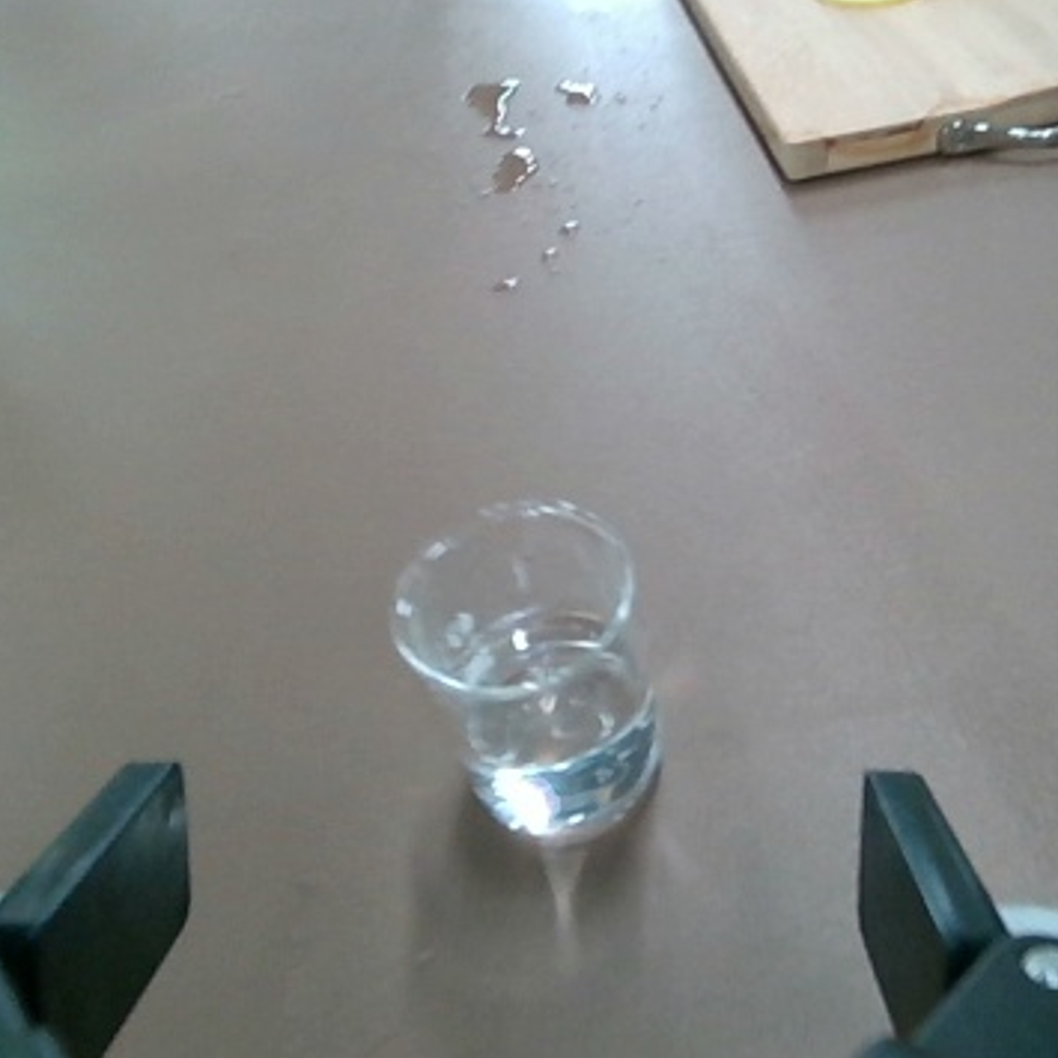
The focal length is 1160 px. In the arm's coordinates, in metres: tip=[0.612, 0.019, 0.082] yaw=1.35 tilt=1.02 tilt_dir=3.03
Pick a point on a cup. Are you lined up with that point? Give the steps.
Cup: pixel (514, 615)
Where the gripper would land if lowered vertically: (633, 1035)
Gap right in the picture ~ -0.028 m
Gap up in the picture ~ 0.100 m
Picture right, in the arm's axes = (cos(yaw), sin(yaw)) = (cos(1.35), sin(1.35)) = (0.219, 0.976)
Picture up, in the arm's axes = (-sin(yaw), cos(yaw)) = (-0.976, 0.219)
Move = gap right * picture right + gap up * picture up = -0.028 * (0.219, 0.976) + 0.100 * (-0.976, 0.219) = (-0.104, -0.005) m
Target = tip + move = (0.612, 0.019) + (-0.104, -0.005) = (0.508, 0.014) m
Length of the move = sqrt((-0.104)**2 + (-0.005)**2) = 0.104 m
Lined up (within 0.02 m)? 0.104 >= 0.02, so no
